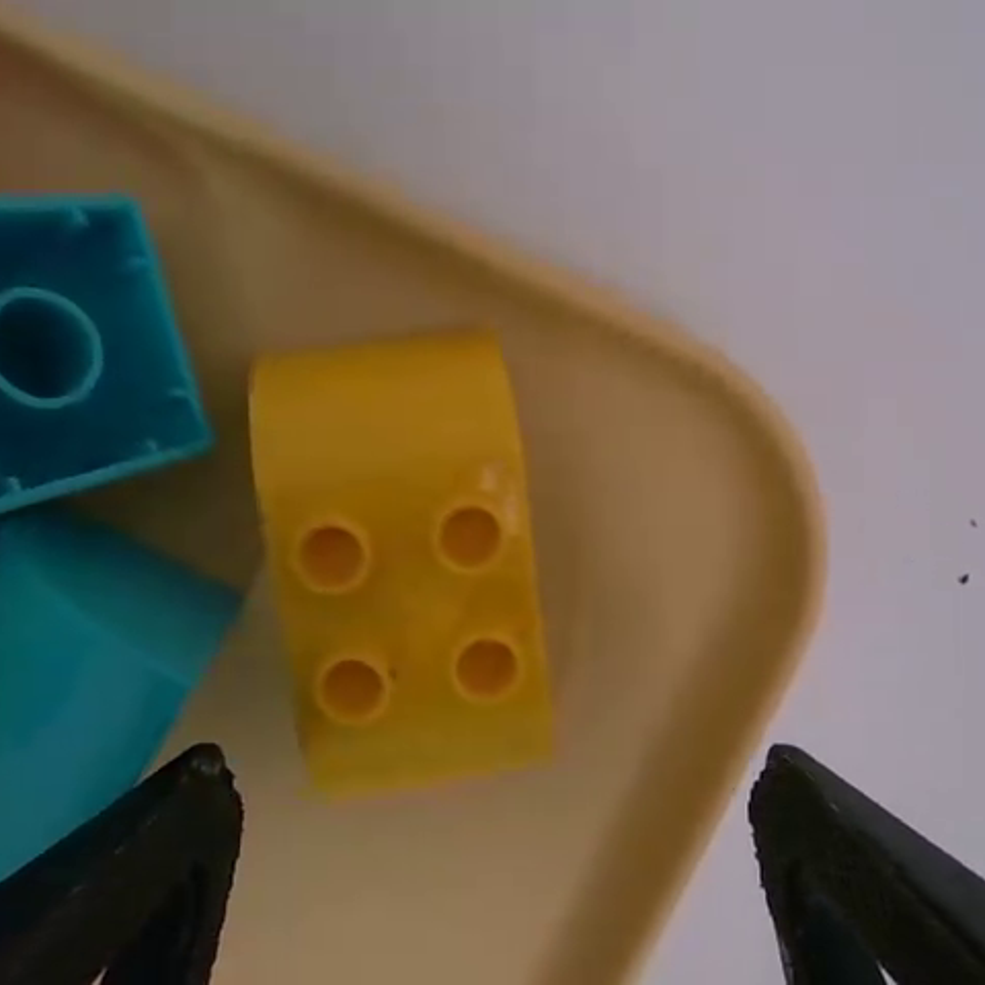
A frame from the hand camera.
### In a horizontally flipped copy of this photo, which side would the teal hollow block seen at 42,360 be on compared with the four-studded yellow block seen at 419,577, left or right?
right

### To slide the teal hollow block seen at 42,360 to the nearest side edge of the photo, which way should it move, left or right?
left

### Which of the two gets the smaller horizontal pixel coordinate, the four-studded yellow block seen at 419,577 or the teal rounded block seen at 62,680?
the teal rounded block

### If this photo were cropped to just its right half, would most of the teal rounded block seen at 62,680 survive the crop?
no

